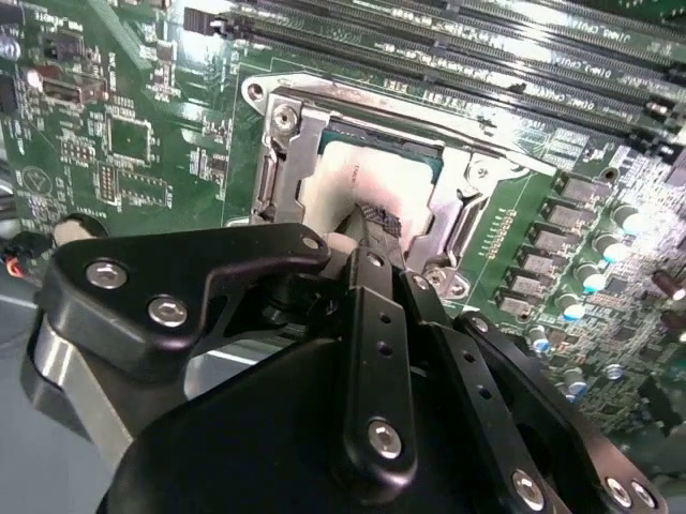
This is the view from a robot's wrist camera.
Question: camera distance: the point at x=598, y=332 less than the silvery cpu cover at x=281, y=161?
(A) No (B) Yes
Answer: A

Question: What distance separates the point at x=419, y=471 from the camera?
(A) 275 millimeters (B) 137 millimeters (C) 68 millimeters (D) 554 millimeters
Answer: C

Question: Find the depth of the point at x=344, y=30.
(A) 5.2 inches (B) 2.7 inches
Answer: A

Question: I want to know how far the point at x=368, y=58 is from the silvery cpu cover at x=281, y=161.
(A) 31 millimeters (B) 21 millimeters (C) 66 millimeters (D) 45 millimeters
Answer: D

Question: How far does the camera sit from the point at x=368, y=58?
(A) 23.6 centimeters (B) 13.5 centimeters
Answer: B

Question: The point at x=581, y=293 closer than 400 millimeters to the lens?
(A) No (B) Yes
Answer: B

